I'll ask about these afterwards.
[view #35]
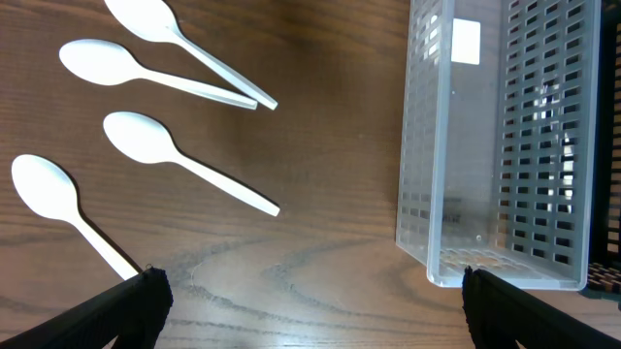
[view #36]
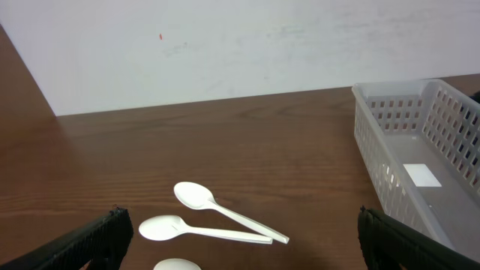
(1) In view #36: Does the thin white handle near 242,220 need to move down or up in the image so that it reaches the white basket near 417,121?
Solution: Up
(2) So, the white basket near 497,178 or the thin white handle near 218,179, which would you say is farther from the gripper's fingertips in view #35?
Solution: The white basket
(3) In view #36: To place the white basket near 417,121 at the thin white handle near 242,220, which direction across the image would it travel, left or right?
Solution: Left
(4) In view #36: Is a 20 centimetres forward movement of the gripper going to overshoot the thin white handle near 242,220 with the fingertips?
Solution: Yes
